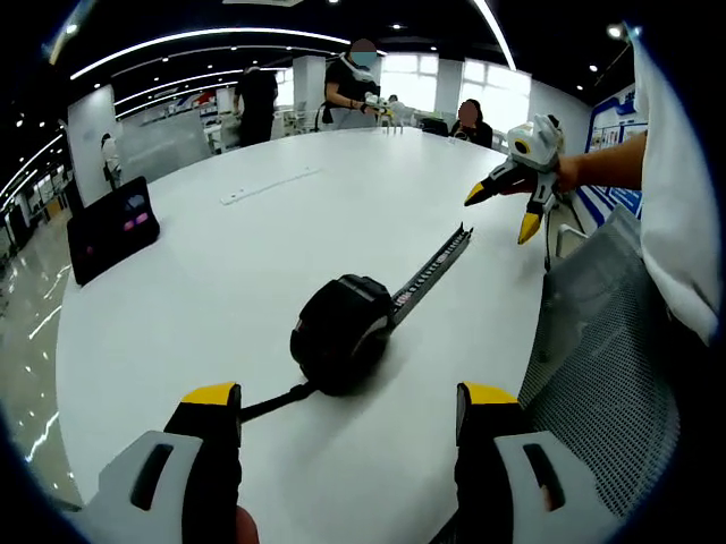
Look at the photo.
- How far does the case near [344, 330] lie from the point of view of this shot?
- Approximately 144 millimeters.
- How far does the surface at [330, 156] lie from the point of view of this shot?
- Approximately 732 millimeters.
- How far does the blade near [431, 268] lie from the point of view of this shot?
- Approximately 301 millimeters.
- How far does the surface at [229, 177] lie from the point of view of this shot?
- Approximately 587 millimeters.
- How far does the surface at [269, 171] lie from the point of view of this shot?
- Approximately 607 millimeters.
